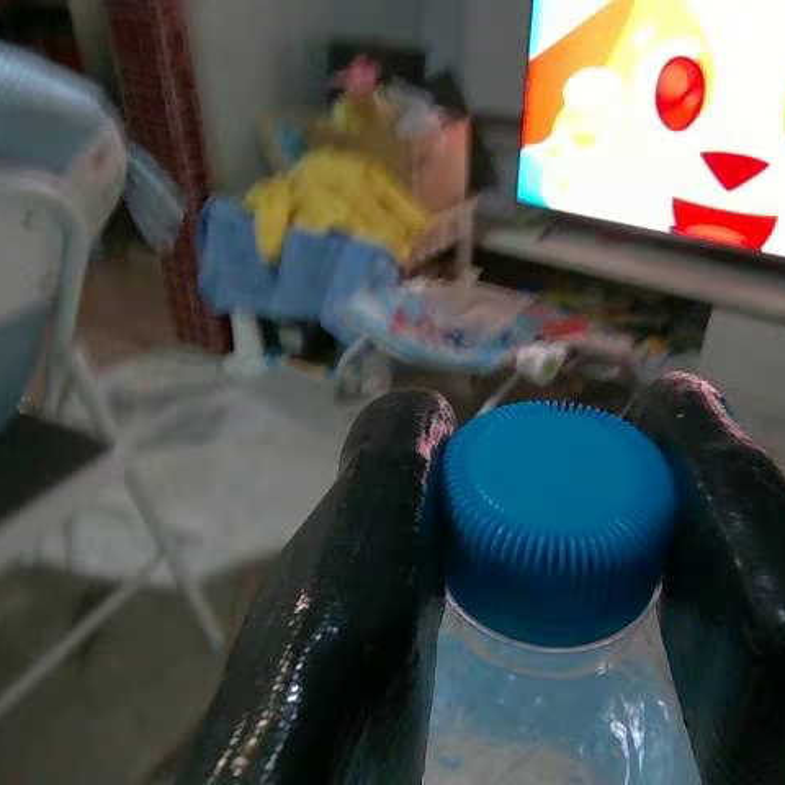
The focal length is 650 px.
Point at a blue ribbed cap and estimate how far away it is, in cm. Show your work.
Pixel: (561, 497)
Edge pixels: (560, 403), (560, 645)
Span in the image = 645 - 403 = 242 px
Actual span ≈ 3.0 cm
Depth = focal length * actual span / span in the image = 650 * 3.0 / 242 = 8.1 cm
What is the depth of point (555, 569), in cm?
6.9
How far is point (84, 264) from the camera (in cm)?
73.4
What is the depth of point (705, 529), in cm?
6.8
